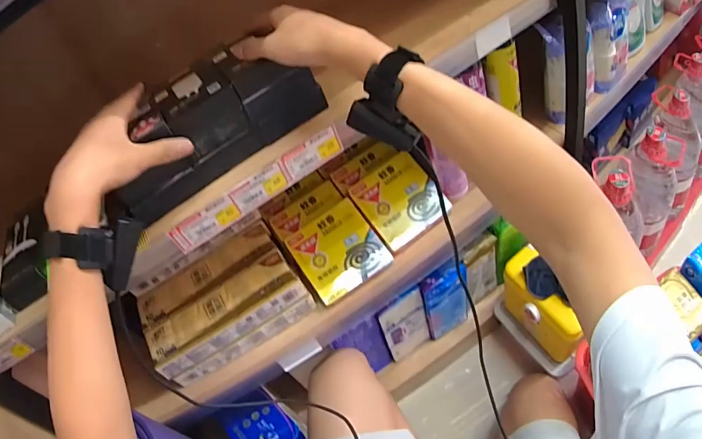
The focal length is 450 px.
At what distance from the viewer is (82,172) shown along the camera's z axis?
0.33 m

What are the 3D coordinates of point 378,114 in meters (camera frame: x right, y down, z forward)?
(0.028, -0.097, 0.410)

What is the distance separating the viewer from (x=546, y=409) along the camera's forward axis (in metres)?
0.74

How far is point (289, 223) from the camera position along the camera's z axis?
786 millimetres

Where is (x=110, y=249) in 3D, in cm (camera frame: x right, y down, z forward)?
(-21.3, 2.9, 35.7)

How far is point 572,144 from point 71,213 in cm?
82.1

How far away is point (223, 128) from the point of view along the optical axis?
46.6cm

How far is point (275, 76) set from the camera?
47.3 centimetres

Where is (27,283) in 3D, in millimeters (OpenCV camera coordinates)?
(-385, 86, 433)

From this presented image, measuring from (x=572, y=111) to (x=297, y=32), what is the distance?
1.881 ft

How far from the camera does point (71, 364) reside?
30.4 centimetres

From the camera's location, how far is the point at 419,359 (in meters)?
0.98

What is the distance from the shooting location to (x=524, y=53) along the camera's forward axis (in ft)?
2.74

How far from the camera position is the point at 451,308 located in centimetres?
94.2
